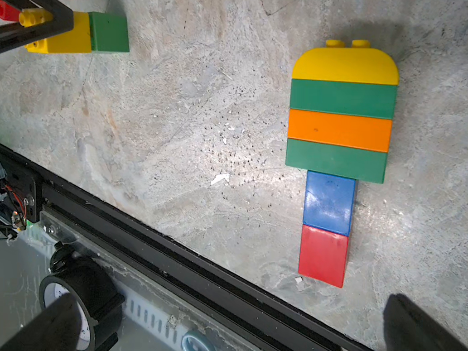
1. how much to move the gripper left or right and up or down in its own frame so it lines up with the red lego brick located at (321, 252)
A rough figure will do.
Right 66 mm, then down 78 mm.
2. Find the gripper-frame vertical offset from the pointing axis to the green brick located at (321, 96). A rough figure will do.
Up 22 mm.
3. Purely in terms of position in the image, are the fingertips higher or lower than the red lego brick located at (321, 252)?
Lower.
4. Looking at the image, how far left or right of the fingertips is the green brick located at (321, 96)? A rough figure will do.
Right 59 mm.
